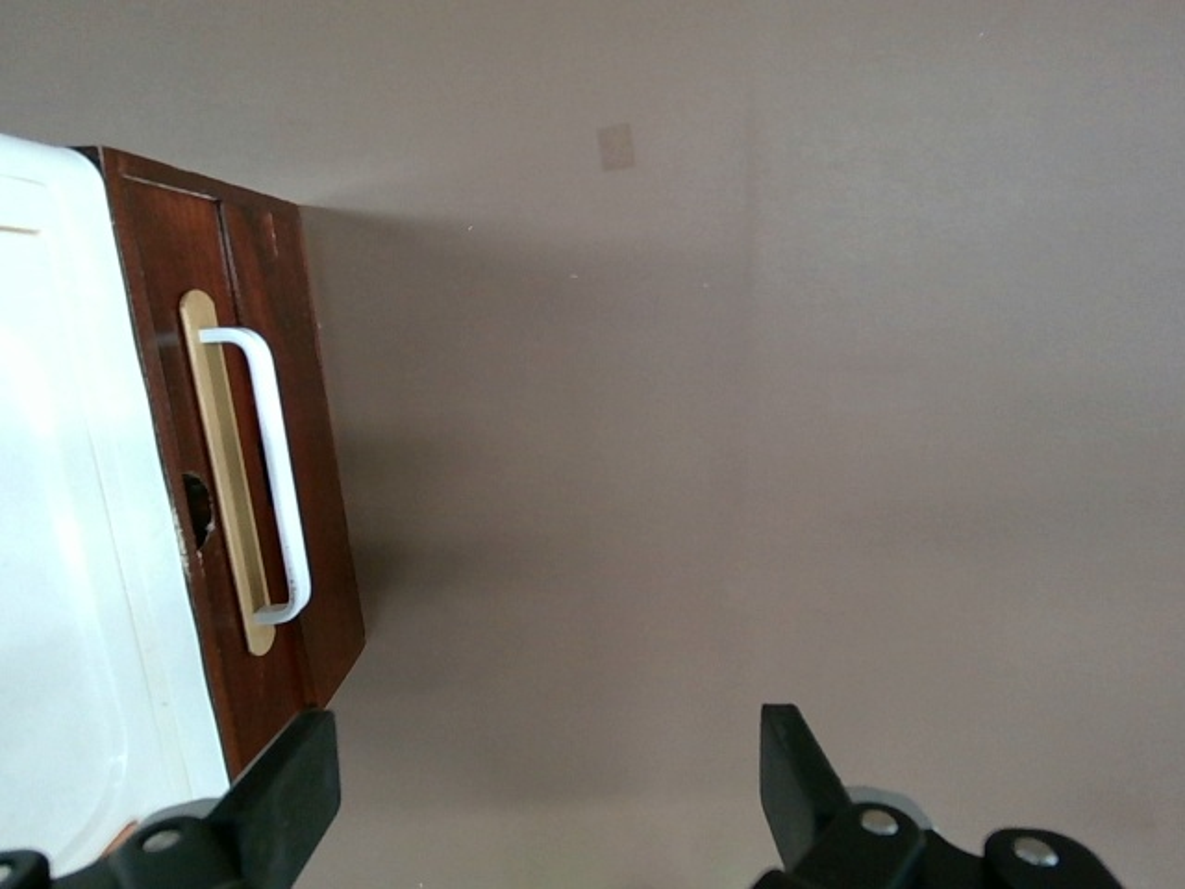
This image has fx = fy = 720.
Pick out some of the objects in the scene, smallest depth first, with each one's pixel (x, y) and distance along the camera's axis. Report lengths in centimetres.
1. white plastic tray: [106, 712]; 29.7 cm
2. brown wooden cabinet: [176, 232]; 36.8 cm

